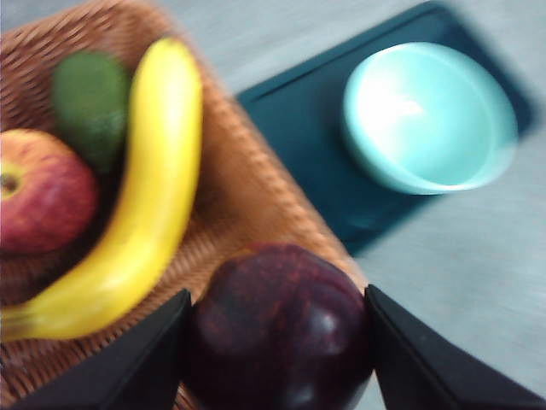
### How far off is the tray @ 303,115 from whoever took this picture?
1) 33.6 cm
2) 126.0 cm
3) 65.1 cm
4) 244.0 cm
1) 33.6 cm

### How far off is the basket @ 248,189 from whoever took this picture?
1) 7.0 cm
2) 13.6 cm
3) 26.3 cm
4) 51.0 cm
3) 26.3 cm

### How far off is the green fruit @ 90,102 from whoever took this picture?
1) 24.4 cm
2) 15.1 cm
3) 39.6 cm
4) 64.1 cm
1) 24.4 cm

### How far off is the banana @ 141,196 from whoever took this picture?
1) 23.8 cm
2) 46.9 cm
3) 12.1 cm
1) 23.8 cm

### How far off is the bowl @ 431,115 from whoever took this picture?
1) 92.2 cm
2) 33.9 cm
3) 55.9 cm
2) 33.9 cm

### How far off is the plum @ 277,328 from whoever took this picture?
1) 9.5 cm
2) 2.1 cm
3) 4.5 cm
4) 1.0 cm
1) 9.5 cm

